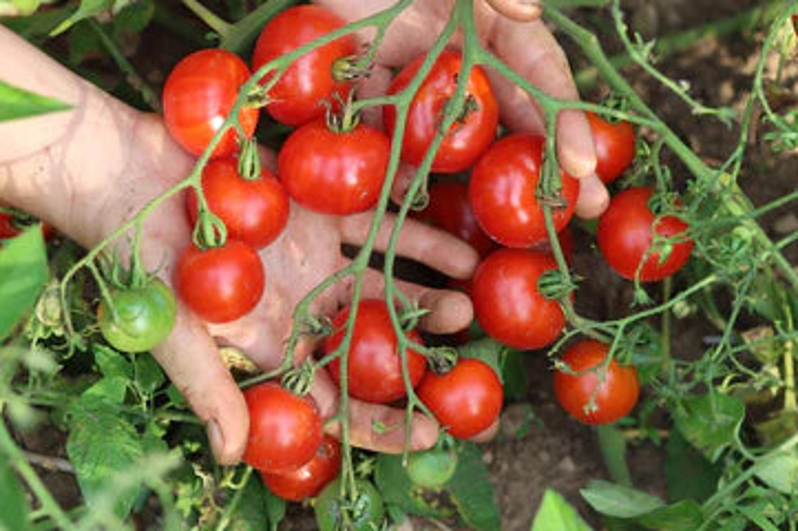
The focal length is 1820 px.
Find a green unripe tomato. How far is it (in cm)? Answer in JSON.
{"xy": [138, 317], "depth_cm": 66.5}
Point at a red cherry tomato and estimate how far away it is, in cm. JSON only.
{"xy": [434, 109], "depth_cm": 72.2}
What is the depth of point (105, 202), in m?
0.74
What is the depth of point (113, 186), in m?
0.74
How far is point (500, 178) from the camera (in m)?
0.72
